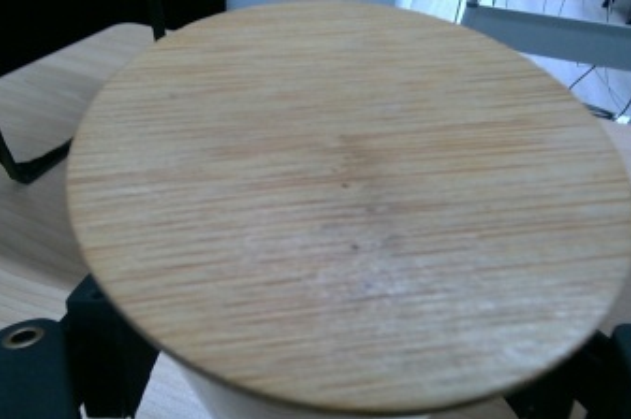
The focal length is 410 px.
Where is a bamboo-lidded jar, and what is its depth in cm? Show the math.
Location: (349, 199)
Edges: (71, 151), (629, 262)
Apparent size = √((629 - 71)² + (262 - 151)²) = 569 px
Actual size ≈ 9.4 cm
Distance from the camera = focal length · actual size / apparent size = 410 · 9.4 / 569 = 6.8 cm
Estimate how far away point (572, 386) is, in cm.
8.0
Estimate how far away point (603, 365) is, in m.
0.073
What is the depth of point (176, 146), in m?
0.074
